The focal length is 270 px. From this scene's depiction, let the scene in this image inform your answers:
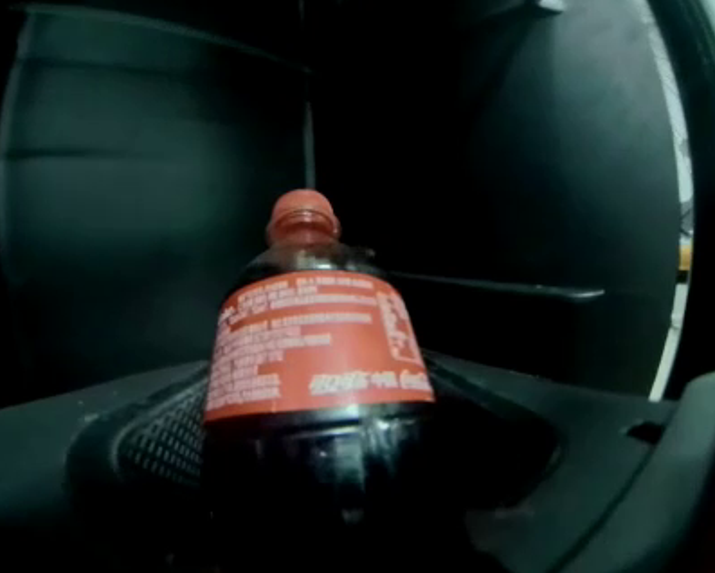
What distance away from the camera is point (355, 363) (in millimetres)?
76

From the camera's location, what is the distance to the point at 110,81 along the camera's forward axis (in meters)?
0.12

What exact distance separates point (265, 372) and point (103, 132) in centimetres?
21.4

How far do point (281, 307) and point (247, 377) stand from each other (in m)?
0.02

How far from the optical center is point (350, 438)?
70 millimetres

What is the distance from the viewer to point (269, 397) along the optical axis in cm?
7.1

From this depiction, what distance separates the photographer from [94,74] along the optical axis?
10.4 cm

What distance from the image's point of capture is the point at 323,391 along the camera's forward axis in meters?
0.07

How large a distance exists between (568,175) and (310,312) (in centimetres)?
19.2

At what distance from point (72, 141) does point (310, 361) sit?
223 mm

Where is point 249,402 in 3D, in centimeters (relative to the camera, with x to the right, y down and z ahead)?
(-2.8, 3.3, 7.1)

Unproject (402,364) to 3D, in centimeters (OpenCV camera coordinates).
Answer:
(1.4, 2.4, 8.4)

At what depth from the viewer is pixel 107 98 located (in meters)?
0.12

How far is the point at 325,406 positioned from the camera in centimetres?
7.0

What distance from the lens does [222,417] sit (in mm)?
71

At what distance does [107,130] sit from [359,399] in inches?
9.35

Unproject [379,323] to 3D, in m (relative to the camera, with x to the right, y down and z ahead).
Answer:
(0.007, 0.012, 0.087)
